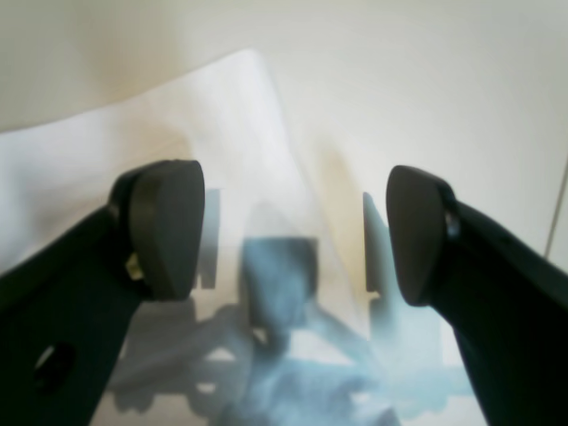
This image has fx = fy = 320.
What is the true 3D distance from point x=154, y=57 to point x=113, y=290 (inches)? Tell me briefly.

Straight-line distance, point x=154, y=57 to point x=113, y=290: 5.4 inches.

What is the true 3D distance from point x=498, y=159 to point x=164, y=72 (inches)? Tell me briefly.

Straight-line distance, point x=498, y=159 to point x=164, y=72: 6.7 inches.

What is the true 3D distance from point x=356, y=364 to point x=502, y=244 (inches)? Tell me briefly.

Straight-line distance, point x=356, y=364 to point x=502, y=244: 4.2 inches.

